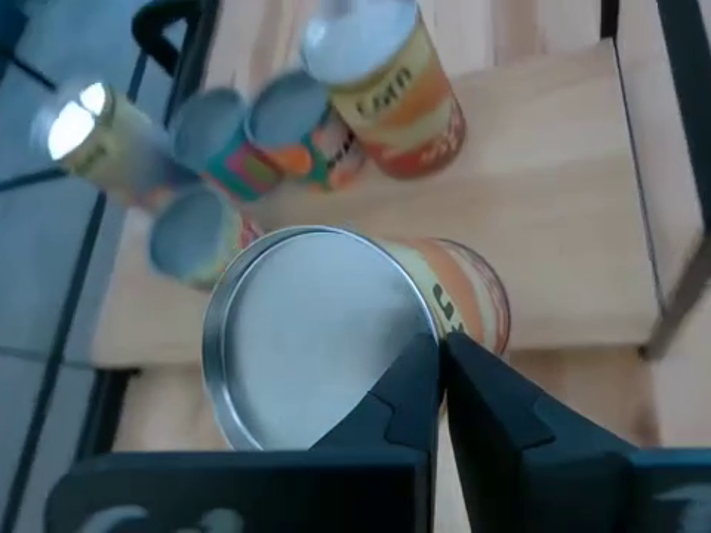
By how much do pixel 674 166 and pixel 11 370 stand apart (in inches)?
83.07

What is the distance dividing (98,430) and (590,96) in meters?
0.440

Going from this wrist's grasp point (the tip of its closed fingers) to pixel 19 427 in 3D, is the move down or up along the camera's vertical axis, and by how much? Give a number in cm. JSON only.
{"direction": "down", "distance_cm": 51.2}

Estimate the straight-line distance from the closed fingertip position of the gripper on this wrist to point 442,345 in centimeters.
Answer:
1.1

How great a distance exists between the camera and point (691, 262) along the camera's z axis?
0.131 metres

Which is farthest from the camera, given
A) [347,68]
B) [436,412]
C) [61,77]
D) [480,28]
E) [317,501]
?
[61,77]

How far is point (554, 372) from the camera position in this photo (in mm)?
279

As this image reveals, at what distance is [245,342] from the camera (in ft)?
0.406

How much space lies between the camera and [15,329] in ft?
6.121

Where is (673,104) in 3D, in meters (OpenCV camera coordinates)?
(0.214, -0.109, 0.305)

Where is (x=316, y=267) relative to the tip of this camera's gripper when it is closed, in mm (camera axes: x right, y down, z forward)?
(-28, -20, 7)

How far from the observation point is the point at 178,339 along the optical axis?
359 millimetres

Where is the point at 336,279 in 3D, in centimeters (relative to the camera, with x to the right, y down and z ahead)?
(-0.4, 0.3, 11.3)

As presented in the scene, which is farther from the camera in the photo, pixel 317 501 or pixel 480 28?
pixel 480 28

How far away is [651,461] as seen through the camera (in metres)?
0.033

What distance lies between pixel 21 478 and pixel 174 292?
1630 millimetres

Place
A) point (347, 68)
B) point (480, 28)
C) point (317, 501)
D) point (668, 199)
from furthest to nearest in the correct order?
point (480, 28)
point (668, 199)
point (347, 68)
point (317, 501)

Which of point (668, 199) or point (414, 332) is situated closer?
point (414, 332)

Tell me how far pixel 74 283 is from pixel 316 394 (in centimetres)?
197.2

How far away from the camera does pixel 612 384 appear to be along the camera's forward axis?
0.864 feet

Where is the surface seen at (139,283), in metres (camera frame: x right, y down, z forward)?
(-0.172, 0.014, 0.398)

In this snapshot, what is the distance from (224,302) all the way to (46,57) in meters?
3.138

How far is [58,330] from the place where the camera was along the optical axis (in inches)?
69.12

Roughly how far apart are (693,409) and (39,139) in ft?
1.459

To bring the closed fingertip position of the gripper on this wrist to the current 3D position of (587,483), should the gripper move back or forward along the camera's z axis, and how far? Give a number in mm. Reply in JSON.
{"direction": "back", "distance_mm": 67}

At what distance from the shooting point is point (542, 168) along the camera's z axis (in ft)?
0.930
